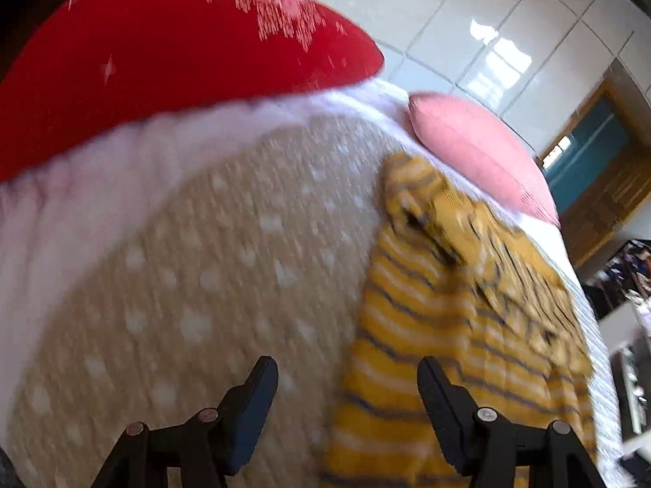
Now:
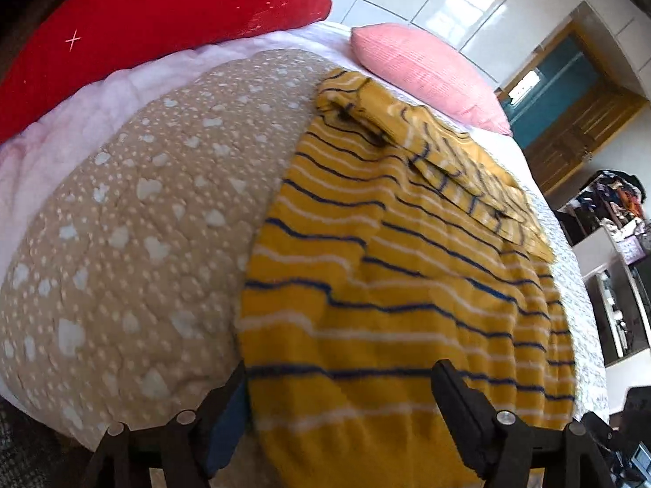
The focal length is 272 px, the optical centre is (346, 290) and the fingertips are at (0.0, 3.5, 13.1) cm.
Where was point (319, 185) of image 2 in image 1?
[395, 335]
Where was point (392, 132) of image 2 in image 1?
[465, 254]
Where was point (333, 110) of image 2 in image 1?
[403, 215]
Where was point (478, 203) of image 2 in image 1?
[534, 327]
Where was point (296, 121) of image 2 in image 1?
[364, 229]
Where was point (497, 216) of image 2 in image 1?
[548, 338]
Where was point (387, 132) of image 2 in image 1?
[459, 254]
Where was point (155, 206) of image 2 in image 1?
[207, 358]
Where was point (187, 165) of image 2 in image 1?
[243, 294]
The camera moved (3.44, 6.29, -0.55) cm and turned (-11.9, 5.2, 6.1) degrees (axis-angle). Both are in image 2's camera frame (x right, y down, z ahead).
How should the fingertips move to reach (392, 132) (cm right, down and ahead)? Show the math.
Match in image 1: (465, 254)
Lens distortion: too large to triangulate
Depth by eye: about 21.6 cm
Right of the camera: about 4.2 cm
Down from the camera: about -14.3 cm
Offset = (right, down, depth) - fingertips = (4.2, -14.3, 21.6) - (0.0, 3.5, 13.1) = (4.2, -17.8, 8.5) cm
Would the fingertips close on that exact spot? no
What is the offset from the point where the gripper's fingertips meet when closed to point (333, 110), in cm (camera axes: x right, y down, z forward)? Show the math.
Match in image 1: (403, 215)
Lens distortion: too large to triangulate
Depth by eye: about 22.4 cm
Right of the camera: about -1.3 cm
Down from the camera: about -17.6 cm
Offset = (right, down, depth) - fingertips = (-1.3, -17.6, 22.4) - (0.0, 3.5, 13.1) = (-1.3, -21.1, 9.3) cm
Would the fingertips close on that exact spot? no
